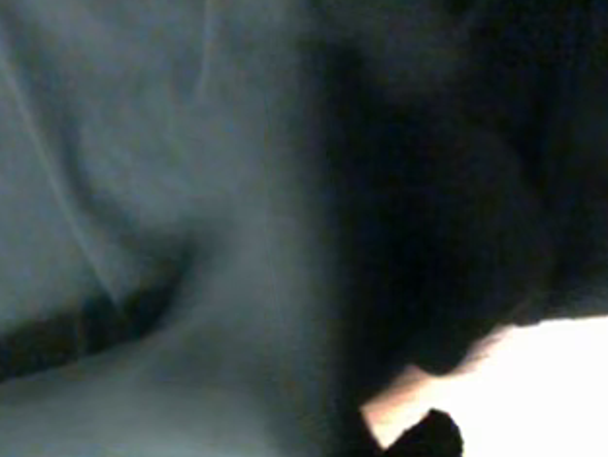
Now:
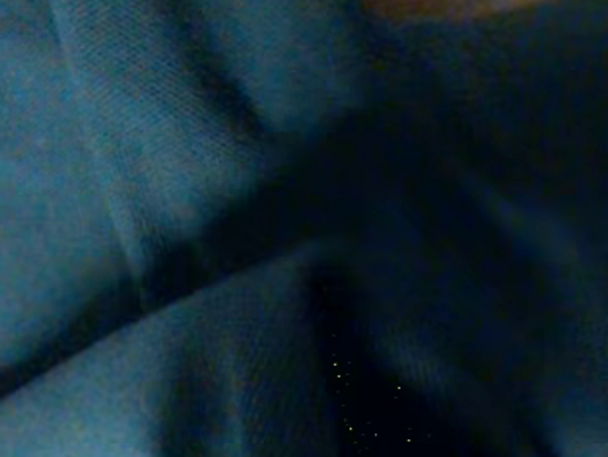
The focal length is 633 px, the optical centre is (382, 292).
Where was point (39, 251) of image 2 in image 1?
[211, 134]
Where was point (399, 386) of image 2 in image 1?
[448, 146]
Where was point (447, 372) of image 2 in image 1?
[480, 131]
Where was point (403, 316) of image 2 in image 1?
[446, 97]
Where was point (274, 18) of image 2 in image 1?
out of view
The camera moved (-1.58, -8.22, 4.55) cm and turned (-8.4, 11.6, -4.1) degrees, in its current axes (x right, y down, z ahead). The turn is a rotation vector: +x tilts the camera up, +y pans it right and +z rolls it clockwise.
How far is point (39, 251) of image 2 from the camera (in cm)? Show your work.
Same point in image 1: (211, 134)
Lens distortion: small
With the camera's turn undone = (211, 134) rotated by (8.4, -11.6, 4.1) degrees = (67, -6)
Parallax in y = -6 − 251 = -257 px
Pixels from centre = -6 − 292 = -298 px
Depth = (focal length × move down − pixels from centre × move ahead) / parallax = (633 × (-8.22) − (-298) × 4.55) / (-257) = (-5203.26 − (-1355.9)) / (-257) = -3847.36 / (-257) = 15.0 cm
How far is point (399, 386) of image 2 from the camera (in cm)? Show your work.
Same point in image 1: (448, 146)
Lens distortion: small
With the camera's turn undone = (448, 146) rotated by (8.4, -11.6, 4.1) degrees = (334, 45)
Parallax in y = 45 − 386 = -341 px
Pixels from centre = 45 − 292 = -247 px
Depth = (focal length × move down − pixels from centre × move ahead) / parallax = (633 × (-8.22) − (-247) × 4.55) / (-341) = (-5203.26 − (-1123.85)) / (-341) = -4079.41 / (-341) = 12.0 cm
